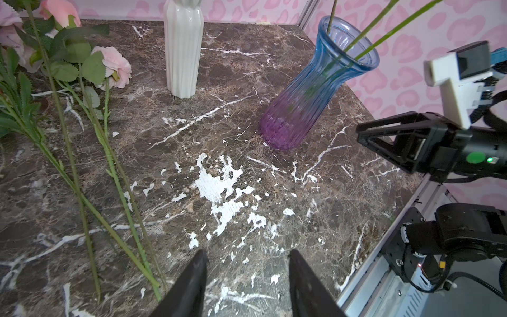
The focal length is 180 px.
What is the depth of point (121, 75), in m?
0.328
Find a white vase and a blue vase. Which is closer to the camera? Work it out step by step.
White vase: pixel (183, 20), depth ≈ 25.6 cm
Blue vase: pixel (291, 115), depth ≈ 33.8 cm
Depths: 25.6 < 33.8
Closer to the camera: white vase
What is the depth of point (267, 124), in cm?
38.6
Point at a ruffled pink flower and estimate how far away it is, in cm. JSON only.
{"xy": [117, 64], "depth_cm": 32.0}
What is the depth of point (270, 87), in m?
0.503
